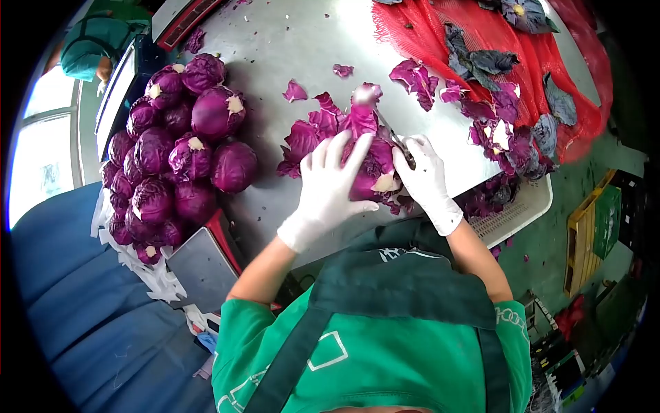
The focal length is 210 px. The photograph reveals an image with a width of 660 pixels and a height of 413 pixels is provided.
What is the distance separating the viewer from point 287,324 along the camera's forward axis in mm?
195

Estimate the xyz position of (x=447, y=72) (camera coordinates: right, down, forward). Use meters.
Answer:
(0.226, -0.275, 0.319)

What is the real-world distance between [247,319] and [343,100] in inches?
16.97

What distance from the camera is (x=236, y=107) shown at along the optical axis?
365 millimetres

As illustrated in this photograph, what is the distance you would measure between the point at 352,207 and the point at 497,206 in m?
0.782

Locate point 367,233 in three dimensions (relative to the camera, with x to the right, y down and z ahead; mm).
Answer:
(68, 52, 442)

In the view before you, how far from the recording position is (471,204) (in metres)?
0.788

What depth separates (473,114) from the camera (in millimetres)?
343

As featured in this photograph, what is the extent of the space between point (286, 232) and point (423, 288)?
193mm

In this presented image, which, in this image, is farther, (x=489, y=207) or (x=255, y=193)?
(x=489, y=207)

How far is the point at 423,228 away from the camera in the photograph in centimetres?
40.8

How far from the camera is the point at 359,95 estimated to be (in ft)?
1.253

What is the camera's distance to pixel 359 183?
0.333m

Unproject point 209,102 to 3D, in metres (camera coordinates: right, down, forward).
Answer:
(-0.251, -0.211, 0.329)

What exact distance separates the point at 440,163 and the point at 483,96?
231 millimetres

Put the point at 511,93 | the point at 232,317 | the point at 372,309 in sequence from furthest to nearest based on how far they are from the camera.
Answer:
the point at 511,93 → the point at 232,317 → the point at 372,309

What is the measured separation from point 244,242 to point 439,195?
0.480 meters

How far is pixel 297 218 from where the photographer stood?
0.296m

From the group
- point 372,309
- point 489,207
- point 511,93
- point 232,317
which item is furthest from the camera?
point 489,207

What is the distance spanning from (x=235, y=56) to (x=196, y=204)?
0.381 meters

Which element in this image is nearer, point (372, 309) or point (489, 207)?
point (372, 309)

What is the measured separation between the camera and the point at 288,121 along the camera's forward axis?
0.428 m
